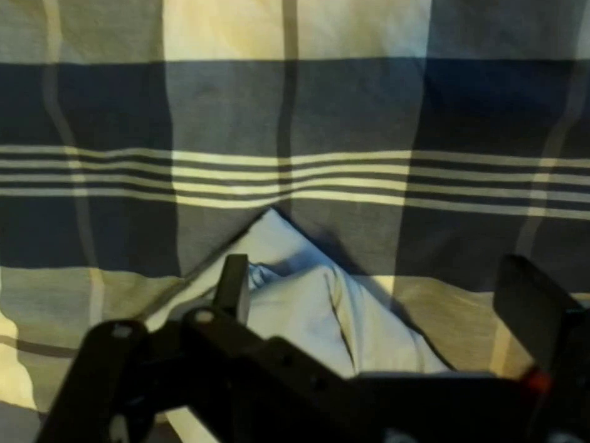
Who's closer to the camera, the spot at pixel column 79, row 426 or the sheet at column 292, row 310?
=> spot at pixel column 79, row 426
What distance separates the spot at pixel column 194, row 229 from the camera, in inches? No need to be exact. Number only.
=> 13
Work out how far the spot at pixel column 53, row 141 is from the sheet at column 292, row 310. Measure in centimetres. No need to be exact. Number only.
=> 20
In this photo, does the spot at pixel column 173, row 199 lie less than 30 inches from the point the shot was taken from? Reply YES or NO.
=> YES.
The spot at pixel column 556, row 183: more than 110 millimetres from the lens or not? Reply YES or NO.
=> YES.
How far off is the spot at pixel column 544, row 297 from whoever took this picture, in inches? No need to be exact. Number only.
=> 5
